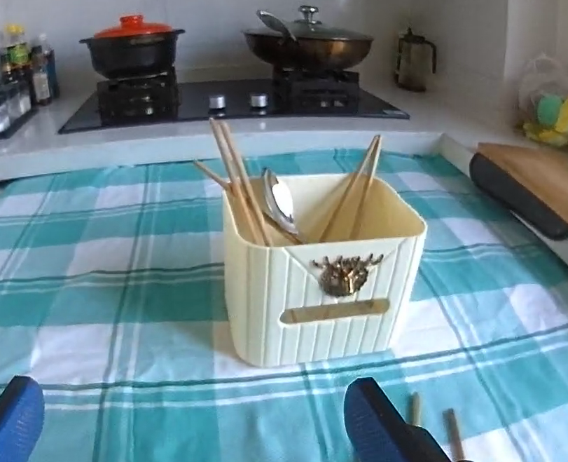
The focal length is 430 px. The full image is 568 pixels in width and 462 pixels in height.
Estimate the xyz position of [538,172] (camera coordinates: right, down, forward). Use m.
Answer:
(0.436, -0.104, 0.637)

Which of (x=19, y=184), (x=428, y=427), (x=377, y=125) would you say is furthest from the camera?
(x=377, y=125)

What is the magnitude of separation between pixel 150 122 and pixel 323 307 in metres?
0.615

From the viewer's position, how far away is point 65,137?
75.2 centimetres

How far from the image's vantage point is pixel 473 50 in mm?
989

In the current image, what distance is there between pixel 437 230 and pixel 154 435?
18.32 inches

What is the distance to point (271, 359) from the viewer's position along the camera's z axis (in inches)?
14.14

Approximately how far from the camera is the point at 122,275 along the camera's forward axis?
465 mm

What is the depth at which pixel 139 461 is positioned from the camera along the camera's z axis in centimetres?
26.9

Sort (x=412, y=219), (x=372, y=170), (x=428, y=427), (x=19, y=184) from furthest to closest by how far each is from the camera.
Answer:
(x=19, y=184) → (x=372, y=170) → (x=412, y=219) → (x=428, y=427)

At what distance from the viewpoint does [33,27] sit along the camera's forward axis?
1.020m

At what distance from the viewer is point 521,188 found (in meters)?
0.617

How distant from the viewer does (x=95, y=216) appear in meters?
0.583

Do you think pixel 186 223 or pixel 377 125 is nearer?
pixel 186 223

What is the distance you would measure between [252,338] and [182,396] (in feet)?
0.246

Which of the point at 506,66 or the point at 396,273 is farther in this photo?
the point at 506,66

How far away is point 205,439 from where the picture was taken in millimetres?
294

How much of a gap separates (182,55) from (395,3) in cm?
69.9

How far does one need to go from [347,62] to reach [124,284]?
0.747 m

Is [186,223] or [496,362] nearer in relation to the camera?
[496,362]

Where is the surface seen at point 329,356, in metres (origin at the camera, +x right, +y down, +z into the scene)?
(0.043, 0.110, 0.374)

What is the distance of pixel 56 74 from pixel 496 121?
1.220 meters

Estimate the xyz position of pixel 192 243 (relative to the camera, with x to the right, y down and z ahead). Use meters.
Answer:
(-0.114, 0.015, 0.529)
